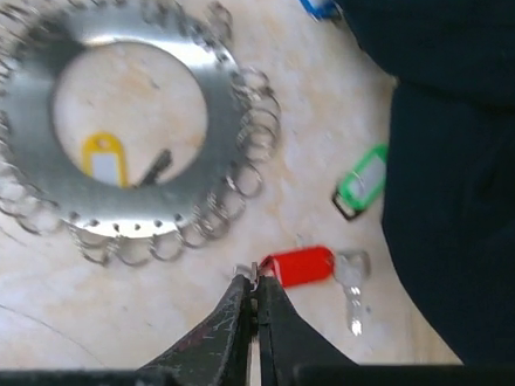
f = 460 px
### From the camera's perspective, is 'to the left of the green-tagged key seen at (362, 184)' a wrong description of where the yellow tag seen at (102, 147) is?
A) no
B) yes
A

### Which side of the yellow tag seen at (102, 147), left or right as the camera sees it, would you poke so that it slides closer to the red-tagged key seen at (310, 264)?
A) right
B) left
B

